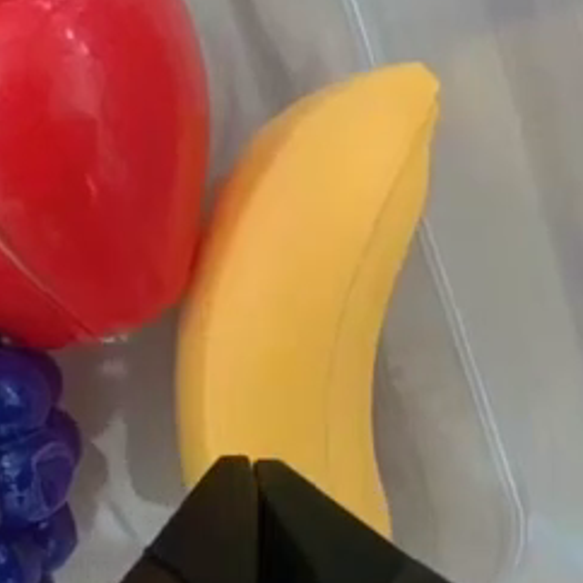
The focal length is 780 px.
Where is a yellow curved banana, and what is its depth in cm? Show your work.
Pixel: (321, 198)
Opposite edges: (196, 276), (385, 298)
Size in the image = √((385 − 196)² + (298 − 276)²) = 190 px
Real size ≈ 3.1 cm
Depth = focal length × real size / size in the image = 780 × 3.1 / 190 = 12.7 cm
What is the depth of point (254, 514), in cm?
8.8
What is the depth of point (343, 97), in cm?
12.4
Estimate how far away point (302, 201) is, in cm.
12.3
